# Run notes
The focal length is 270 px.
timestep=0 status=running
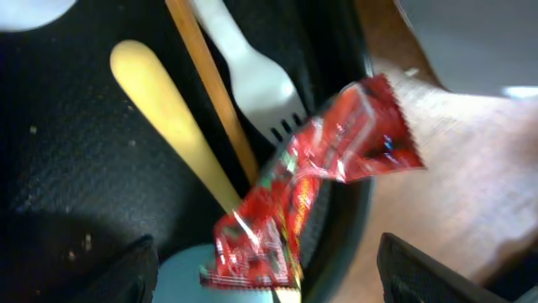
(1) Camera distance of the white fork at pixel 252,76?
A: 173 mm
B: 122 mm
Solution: B: 122 mm
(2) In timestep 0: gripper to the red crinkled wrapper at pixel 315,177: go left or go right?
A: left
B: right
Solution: B: right
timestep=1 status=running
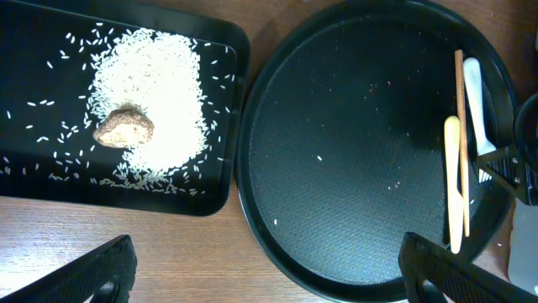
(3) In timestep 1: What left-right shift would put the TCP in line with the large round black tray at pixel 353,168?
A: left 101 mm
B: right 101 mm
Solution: B: right 101 mm
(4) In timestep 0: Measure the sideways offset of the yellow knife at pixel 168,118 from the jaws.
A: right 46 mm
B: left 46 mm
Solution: B: left 46 mm
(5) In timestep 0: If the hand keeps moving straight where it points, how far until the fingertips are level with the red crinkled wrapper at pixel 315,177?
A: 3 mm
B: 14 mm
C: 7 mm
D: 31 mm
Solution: D: 31 mm
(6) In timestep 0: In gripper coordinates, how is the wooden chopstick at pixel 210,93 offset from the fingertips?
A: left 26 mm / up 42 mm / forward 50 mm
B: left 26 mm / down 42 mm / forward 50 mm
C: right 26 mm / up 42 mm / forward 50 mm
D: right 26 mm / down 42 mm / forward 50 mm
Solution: A: left 26 mm / up 42 mm / forward 50 mm
